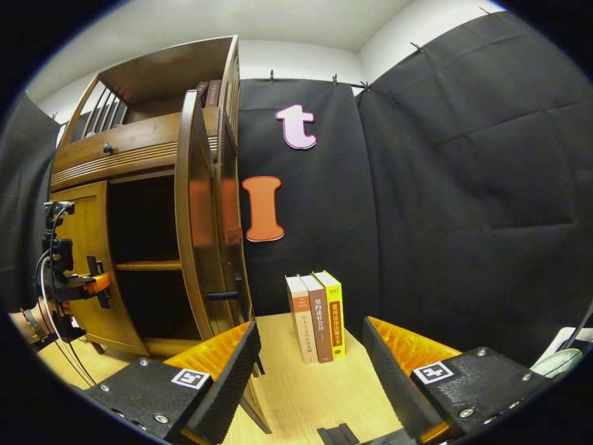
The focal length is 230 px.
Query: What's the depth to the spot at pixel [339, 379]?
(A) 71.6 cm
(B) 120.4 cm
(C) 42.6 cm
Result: (C)
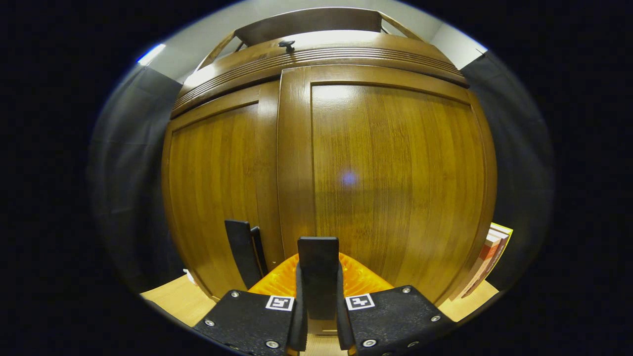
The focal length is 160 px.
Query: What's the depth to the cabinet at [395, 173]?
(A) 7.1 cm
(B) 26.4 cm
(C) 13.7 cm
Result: (C)
